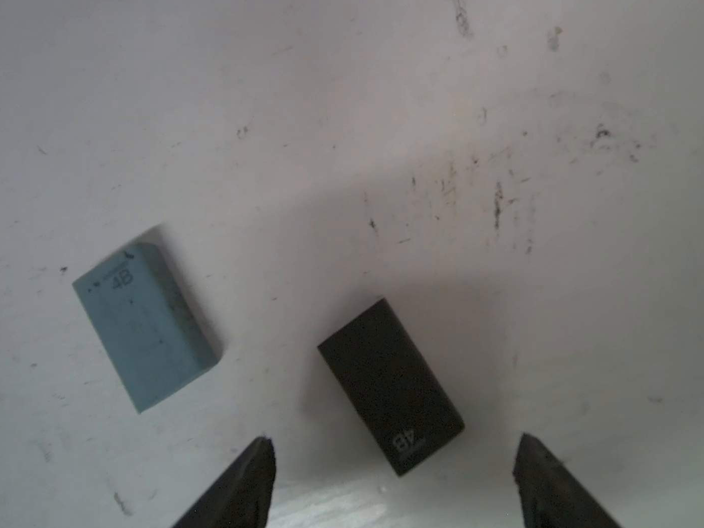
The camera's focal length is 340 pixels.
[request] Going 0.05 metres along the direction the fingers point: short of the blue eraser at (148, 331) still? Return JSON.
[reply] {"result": false}
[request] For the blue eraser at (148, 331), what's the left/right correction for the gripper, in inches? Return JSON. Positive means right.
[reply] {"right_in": -3.0}
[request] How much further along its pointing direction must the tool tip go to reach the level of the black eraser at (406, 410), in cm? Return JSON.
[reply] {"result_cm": 1.1}
